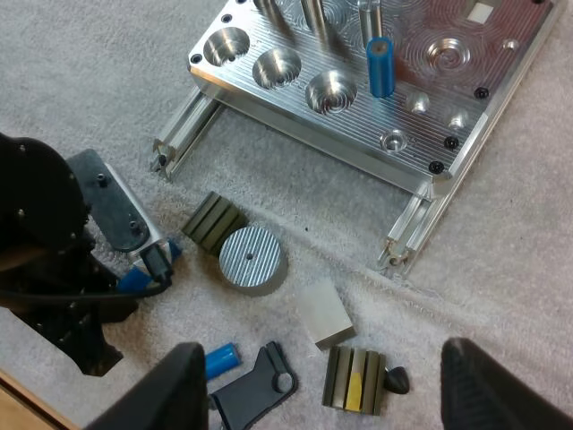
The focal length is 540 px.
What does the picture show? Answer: It shows a metal board with holes and pegs, loose ribbed parts and a black robotic gripper on a grey surface.
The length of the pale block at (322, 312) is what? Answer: Roughly 4.6 centimetres at its longest.
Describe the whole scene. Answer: A shiny metal board with round recesses and upright pegs sits at the top of a grey, fabric-like surface. Below it lie ribbed blocks, a ribbed disc, a pale block and other small parts. A black robotic gripper with blue parts is at the left, and dark blurry shapes show along the bottom edge.
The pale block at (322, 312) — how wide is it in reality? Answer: Just about 3.1 centimetres.
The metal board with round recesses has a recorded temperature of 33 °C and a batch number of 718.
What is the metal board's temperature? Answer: The metal board's recorded temperature is 33 °C.
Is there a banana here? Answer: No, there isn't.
